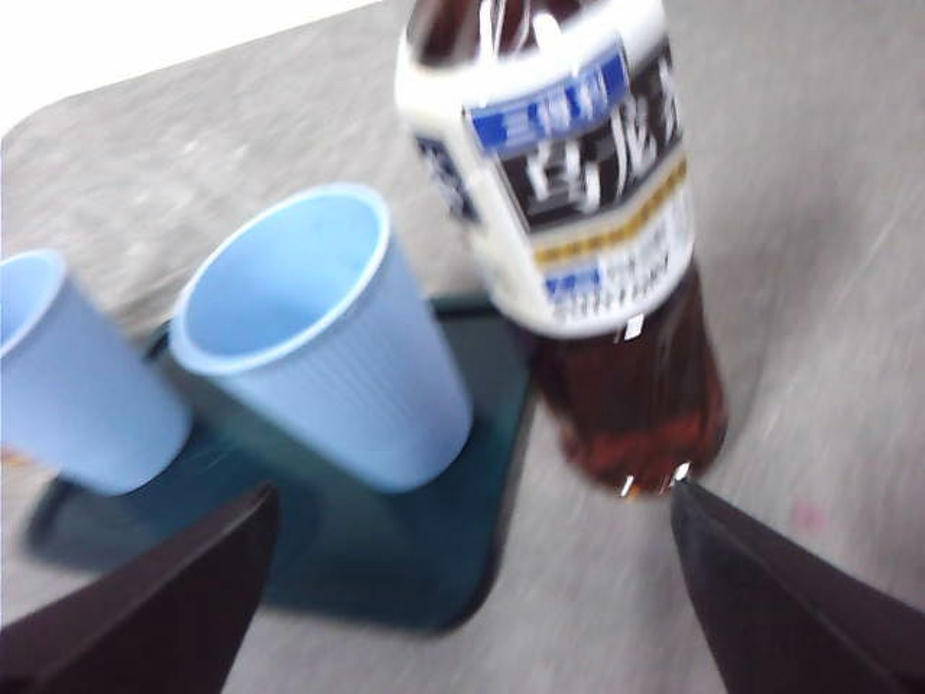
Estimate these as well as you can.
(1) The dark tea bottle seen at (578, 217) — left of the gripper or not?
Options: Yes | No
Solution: No
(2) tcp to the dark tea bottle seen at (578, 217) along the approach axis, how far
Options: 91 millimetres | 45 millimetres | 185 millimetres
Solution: 45 millimetres
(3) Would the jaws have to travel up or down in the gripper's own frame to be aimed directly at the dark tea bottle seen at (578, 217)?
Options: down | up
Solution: up
